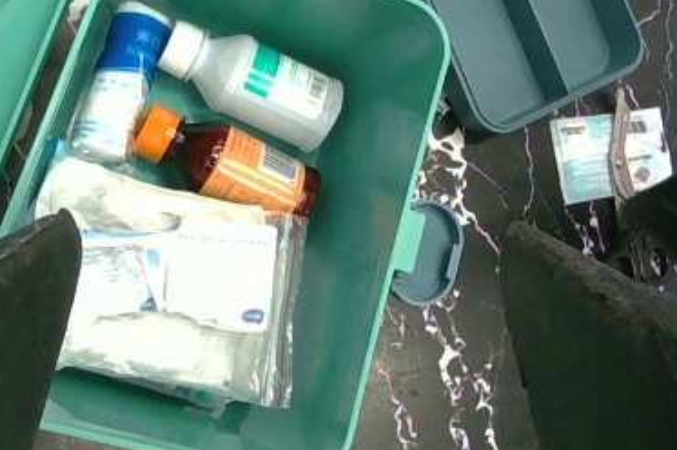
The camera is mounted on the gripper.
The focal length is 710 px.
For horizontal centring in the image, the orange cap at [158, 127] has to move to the right.
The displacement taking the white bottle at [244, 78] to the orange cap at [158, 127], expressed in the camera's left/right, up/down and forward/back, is 4.3 cm to the left, 2.6 cm down and 1.0 cm back.
